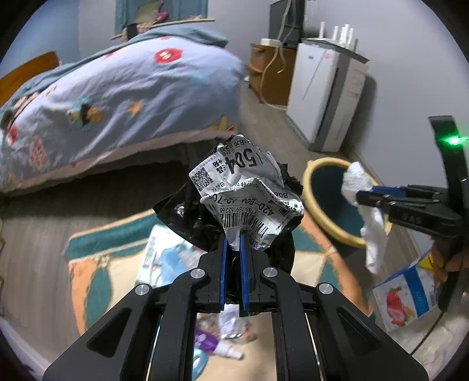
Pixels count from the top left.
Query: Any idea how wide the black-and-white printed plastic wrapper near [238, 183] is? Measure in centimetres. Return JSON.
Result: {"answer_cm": 5.5}
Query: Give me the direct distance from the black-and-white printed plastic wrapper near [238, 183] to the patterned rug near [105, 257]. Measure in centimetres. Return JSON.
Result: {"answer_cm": 31.8}
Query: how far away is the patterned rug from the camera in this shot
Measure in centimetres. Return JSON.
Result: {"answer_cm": 26.3}
